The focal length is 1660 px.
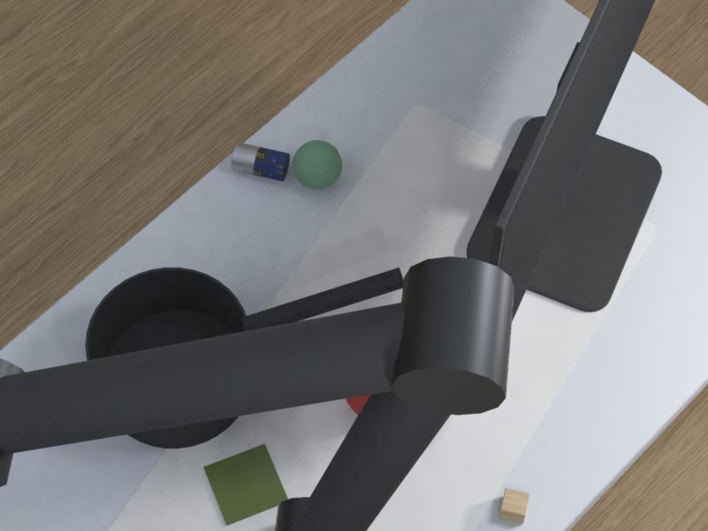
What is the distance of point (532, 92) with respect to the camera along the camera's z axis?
1971 millimetres

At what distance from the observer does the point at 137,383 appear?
1.144 meters

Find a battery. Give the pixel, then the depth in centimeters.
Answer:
[260,161], 189.0 centimeters

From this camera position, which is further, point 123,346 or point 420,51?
point 420,51

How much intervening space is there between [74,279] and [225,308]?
83.4cm

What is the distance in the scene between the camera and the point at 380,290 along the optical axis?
171.6 centimetres

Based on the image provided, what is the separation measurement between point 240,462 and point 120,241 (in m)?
0.915

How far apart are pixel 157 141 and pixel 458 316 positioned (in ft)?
5.536

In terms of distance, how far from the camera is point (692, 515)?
2383mm

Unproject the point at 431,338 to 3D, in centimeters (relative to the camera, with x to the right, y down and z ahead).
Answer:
(4.9, 4.6, 105.0)

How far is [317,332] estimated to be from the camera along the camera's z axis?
1.099 metres

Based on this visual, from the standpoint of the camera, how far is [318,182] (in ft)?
6.140

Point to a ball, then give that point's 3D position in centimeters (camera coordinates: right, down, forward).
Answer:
[317, 164], at (-4.1, -11.3, 186.2)

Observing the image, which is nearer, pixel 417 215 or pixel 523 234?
pixel 523 234

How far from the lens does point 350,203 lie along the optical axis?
1899 millimetres

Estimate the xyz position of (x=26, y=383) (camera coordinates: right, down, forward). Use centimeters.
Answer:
(-23.4, 8.5, 118.7)

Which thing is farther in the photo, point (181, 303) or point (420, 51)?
point (420, 51)

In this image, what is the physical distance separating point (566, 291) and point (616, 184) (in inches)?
6.03

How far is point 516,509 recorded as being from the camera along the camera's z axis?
1699 mm
